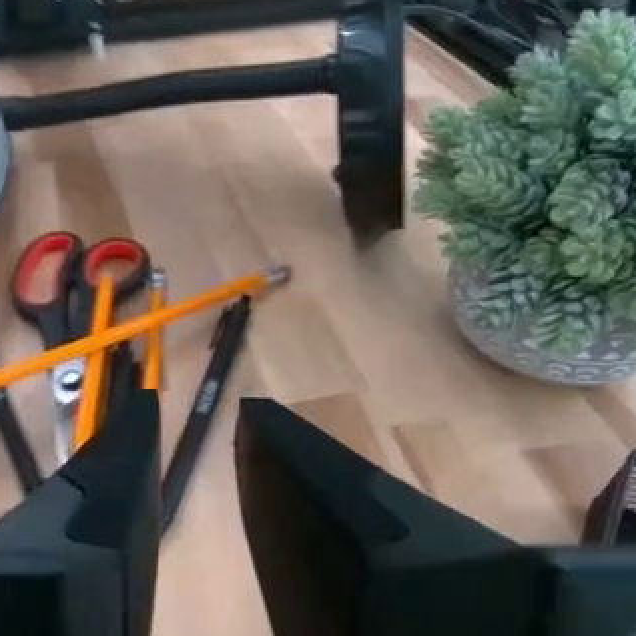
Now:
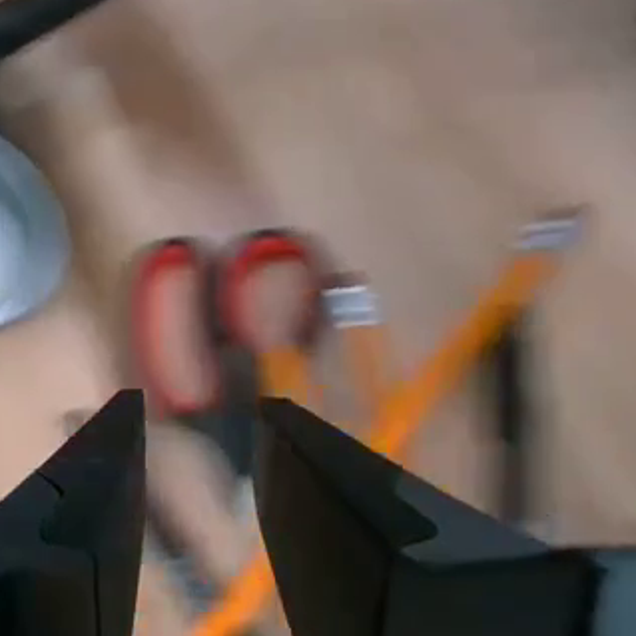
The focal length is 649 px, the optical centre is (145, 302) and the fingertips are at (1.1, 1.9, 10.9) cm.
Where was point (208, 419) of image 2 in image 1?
[45, 311]
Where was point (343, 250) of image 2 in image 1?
[158, 258]
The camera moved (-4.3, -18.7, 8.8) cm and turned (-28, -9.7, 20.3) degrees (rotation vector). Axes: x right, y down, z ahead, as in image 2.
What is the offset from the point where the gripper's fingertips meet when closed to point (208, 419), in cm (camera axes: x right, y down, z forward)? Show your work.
Match in image 1: (45, 311)
Lens distortion: small
Without the rotation = (45, 311) rotated by (28, 9.7, -20.3) degrees = (100, -3)
Parallax in y = -3 - 419 = -422 px
Pixels from centre = -3 - 302 = -305 px
Depth = (focal length * move down - pixels from centre * move ahead) / parallax = (649 * (-18.7) - (-305) * 8.8) / (-422) = (-12136.3 - (-2684)) / (-422) = -9452.3 / (-422) = 22.4 cm
Right of the camera = (x - centre x) * depth / focal length = (208 - 145) * 22.4 / 649 = 2.2 cm
Down from the camera = (y - centre y) * depth / focal length = (419 - 302) * 22.4 / 649 = 4.0 cm
From the fingertips = (right, down, depth) - fingertips = (2.2, 4.0, 22.4) - (1.1, 1.9, 10.9) = (1.1, 2.1, 11.5) cm
Would the fingertips close on that exact spot? no
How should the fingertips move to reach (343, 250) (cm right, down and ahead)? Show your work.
Match in image 1: (158, 258)
Lens distortion: small
Without the rotation = (158, 258) rotated by (28, 9.7, -20.3) degrees = (198, -123)
Parallax in y = -123 - 250 = -373 px
Pixels from centre = -123 - 302 = -425 px
Depth = (focal length * move down - pixels from centre * move ahead) / parallax = (649 * (-18.7) - (-425) * 8.8) / (-373) = (-12136.3 - (-3740)) / (-373) = -8396.3 / (-373) = 22.5 cm
Right of the camera = (x - centre x) * depth / focal length = (343 - 145) * 22.5 / 649 = 6.9 cm
Down from the camera = (y - centre y) * depth / focal length = (250 - 302) * 22.5 / 649 = -1.8 cm
From the fingertips = (right, down, depth) - fingertips = (6.9, -1.8, 22.5) - (1.1, 1.9, 10.9) = (5.8, -3.7, 11.6) cm
Would the fingertips close on that exact spot? no
